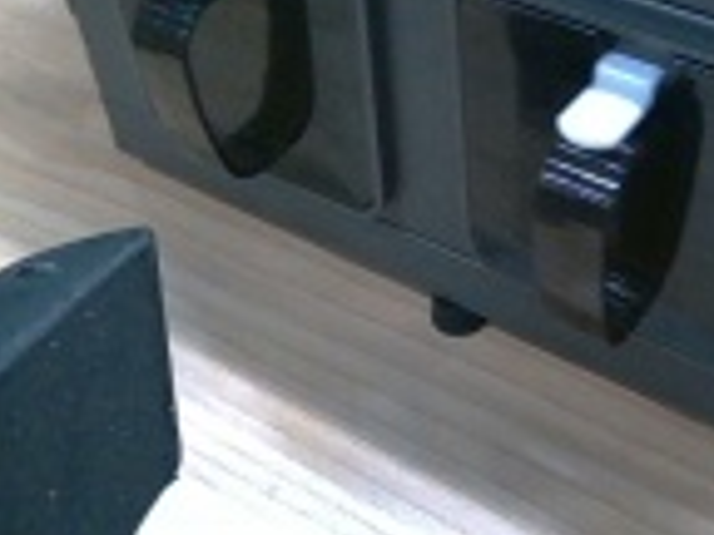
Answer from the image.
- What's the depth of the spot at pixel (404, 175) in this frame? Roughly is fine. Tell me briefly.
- From where the picture was taken, the spot at pixel (404, 175) is about 24cm away.
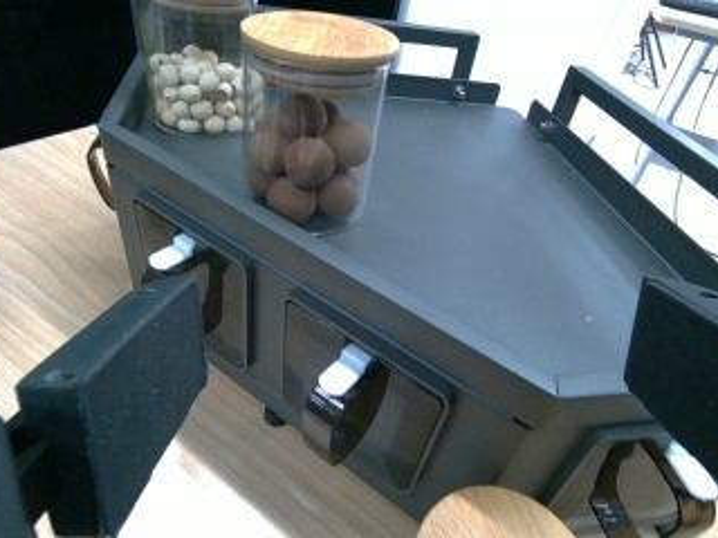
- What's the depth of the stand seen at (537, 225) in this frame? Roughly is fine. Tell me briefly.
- From where the picture was taken, the stand seen at (537, 225) is about 25cm away.
